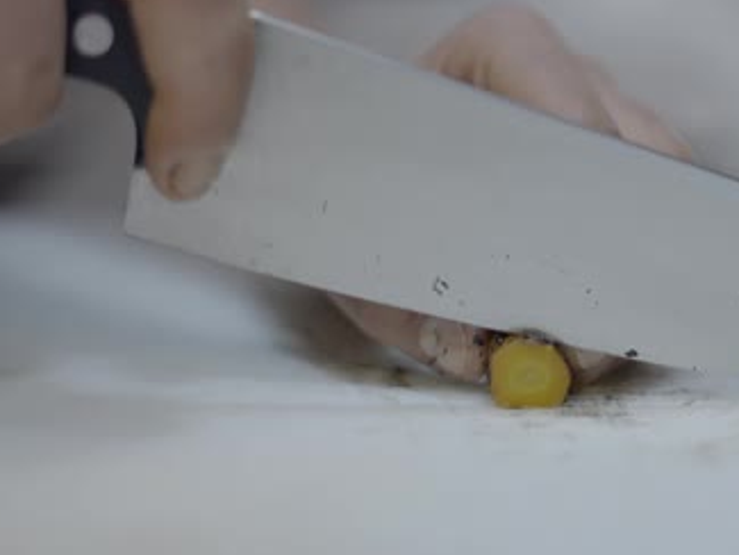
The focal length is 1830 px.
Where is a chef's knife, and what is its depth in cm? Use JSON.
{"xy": [551, 221], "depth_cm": 35.8}
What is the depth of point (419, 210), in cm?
36.0
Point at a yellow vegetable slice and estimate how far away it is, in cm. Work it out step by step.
Location: (528, 374)
Endpoints: (490, 362), (569, 385)
Size in pixels = sqrt((569 - 490)**2 + (385 - 362)**2) = 82 px
Real size ~ 1.6 cm
Depth = focal length * real size / size in pixels = 1830 * 1.6 / 82 = 35.7 cm
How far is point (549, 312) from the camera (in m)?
0.361
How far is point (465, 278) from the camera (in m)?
0.362
